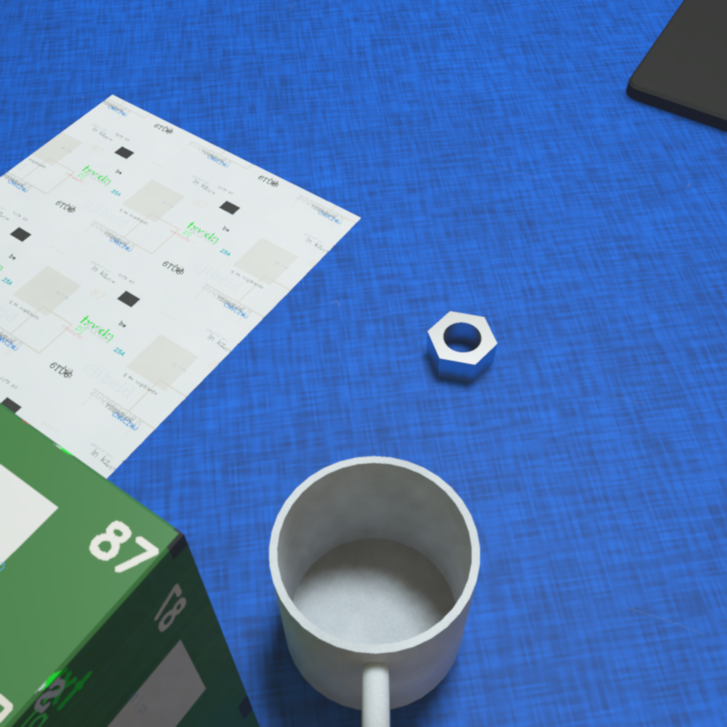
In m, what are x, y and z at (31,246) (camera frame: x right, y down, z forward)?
(-0.198, -0.070, 0.531)

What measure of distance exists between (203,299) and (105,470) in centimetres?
11.7

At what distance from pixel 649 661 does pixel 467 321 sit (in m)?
0.189

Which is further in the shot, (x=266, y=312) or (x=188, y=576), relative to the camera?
(x=266, y=312)

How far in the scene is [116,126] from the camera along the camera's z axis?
59.6 centimetres

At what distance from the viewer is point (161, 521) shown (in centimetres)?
21.1

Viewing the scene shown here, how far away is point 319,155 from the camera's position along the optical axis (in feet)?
1.895

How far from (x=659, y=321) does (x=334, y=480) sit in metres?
0.233

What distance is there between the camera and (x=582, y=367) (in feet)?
1.566

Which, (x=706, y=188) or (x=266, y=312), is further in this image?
(x=706, y=188)

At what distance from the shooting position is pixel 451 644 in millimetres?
346

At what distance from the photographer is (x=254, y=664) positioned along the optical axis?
38.6cm

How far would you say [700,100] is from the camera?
1.934 ft

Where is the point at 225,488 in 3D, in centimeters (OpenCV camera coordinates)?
(-6.8, 6.1, 43.6)

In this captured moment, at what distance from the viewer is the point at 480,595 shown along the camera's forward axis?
0.403 m

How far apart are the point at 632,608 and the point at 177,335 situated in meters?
0.273

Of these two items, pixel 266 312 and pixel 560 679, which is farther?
pixel 266 312
